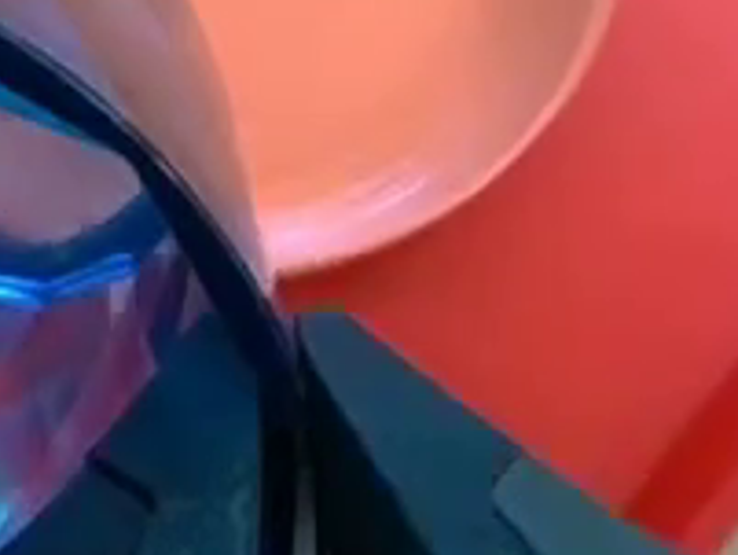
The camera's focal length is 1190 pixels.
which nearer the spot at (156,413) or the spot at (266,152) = the spot at (156,413)
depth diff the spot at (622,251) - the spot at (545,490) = 313 millimetres
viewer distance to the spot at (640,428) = 377 millimetres
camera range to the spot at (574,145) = 394 millimetres
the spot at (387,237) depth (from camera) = 343 millimetres
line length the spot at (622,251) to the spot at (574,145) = 37 millimetres
